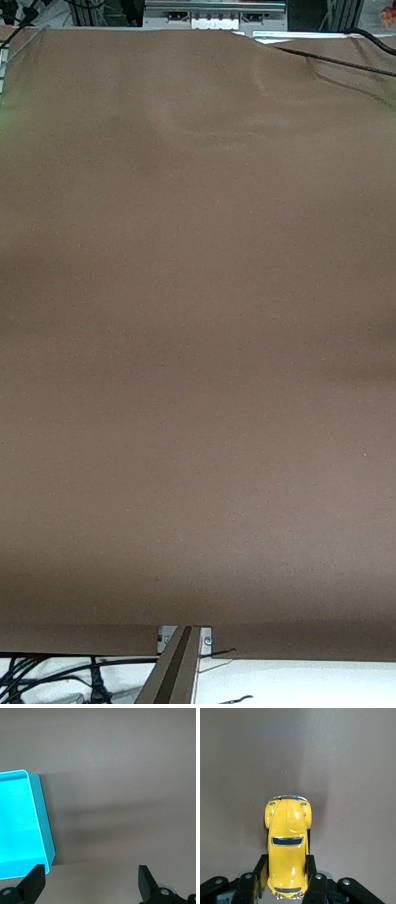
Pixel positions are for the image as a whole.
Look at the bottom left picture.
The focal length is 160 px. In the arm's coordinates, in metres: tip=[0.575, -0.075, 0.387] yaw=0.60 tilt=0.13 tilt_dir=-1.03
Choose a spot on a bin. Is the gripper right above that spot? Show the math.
Bin: at (44, 818)
Where the gripper would land: (100, 800)
Error right in the image ~ -0.184 m
Error up in the image ~ -0.050 m
Image right, in the arm's axes = (cos(yaw), sin(yaw)) = (cos(0.60), sin(0.60)) = (0.825, 0.565)
Image up, in the arm's axes = (-sin(yaw), cos(yaw)) = (-0.565, 0.825)
Move = error right * image right + error up * image up = -0.184 * (0.825, 0.565) + (-0.050) * (-0.565, 0.825) = (-0.124, -0.145) m
New position = tip + move = (0.575, -0.075) + (-0.124, -0.145) = (0.451, -0.220) m
Distance to move = sqrt((-0.124)**2 + (-0.145)**2) = 0.191 m
Lined up (within 0.02 m)? 0.191 >= 0.02, so no
